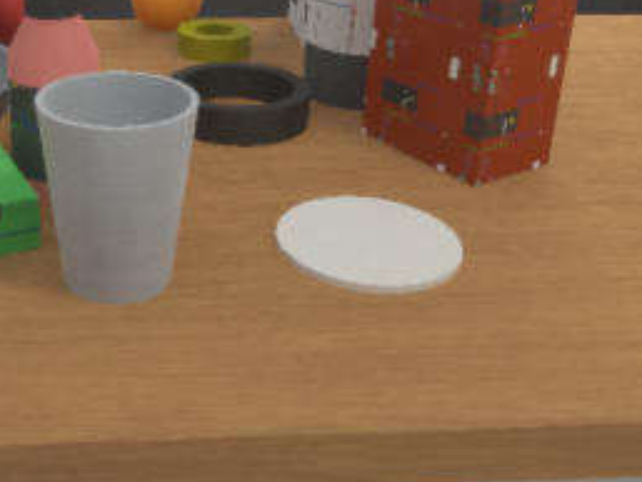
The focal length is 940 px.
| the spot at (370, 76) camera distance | 607 mm |
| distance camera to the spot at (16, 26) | 711 mm |
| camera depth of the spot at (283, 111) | 593 mm |
